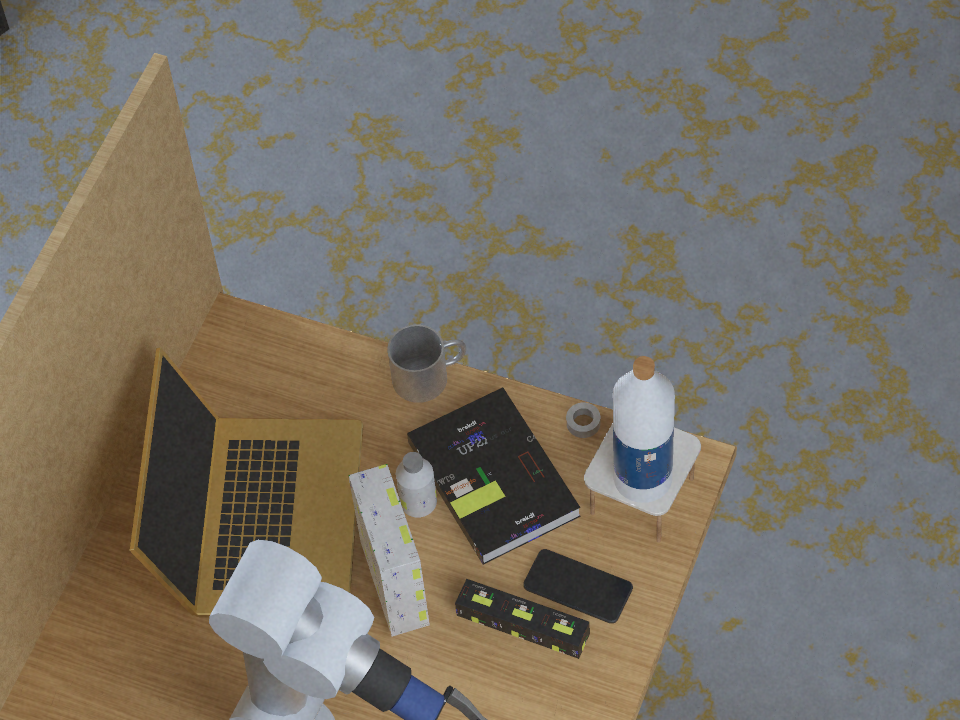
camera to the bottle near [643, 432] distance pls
roughly 3.61 m
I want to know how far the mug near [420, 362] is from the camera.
roughly 4.05 m
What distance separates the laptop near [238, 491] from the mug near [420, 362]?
roughly 0.36 m
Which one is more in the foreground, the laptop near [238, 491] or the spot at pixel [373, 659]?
the spot at pixel [373, 659]
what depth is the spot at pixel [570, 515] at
roughly 3.88 m
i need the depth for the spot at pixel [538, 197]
roughly 5.02 m
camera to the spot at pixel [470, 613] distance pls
roughly 3.78 m
